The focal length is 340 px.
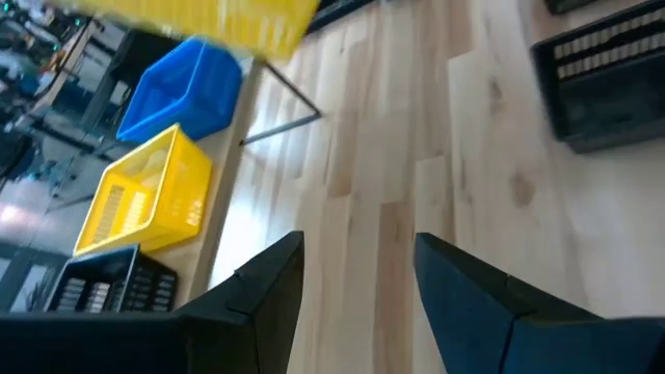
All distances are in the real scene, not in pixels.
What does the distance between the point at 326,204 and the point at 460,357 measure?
391mm

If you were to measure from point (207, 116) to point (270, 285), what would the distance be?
35.6 cm

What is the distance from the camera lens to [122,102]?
11.596ft

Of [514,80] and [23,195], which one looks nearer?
[514,80]

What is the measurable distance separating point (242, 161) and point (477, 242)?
449 millimetres

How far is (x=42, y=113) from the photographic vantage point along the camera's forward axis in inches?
130.32

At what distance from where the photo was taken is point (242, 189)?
0.59 meters

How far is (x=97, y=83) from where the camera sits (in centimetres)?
339.9

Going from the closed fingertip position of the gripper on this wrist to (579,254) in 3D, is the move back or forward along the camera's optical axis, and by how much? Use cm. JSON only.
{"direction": "forward", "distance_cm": 17.0}

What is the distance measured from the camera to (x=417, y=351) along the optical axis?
1.049 ft

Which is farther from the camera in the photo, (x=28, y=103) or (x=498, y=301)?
(x=28, y=103)

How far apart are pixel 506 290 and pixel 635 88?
14.10 inches

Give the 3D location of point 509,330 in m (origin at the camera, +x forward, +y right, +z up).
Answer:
(0.060, 0.031, -0.025)

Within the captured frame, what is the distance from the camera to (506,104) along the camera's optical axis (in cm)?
37.5

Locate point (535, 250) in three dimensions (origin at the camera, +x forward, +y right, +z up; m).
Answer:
(0.299, 0.180, -0.054)

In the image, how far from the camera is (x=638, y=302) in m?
0.25

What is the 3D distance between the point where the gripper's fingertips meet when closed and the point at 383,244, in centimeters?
28.6

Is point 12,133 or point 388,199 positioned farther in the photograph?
point 12,133

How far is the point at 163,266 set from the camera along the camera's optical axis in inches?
12.47

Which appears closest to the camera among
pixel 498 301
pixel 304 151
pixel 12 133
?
pixel 498 301

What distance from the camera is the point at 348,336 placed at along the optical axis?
0.37 metres

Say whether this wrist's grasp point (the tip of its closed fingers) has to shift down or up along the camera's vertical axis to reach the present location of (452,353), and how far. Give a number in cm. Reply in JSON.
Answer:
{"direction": "down", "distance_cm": 2.1}

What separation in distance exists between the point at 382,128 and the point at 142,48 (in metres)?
3.56

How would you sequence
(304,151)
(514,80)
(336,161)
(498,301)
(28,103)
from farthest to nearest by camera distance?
1. (28,103)
2. (304,151)
3. (336,161)
4. (514,80)
5. (498,301)

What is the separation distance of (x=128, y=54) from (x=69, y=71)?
2.146ft

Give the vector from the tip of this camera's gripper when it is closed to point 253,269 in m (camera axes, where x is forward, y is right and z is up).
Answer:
(-0.033, -0.029, 0.001)

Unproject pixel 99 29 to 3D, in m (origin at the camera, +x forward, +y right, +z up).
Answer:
(3.349, -2.375, 1.617)
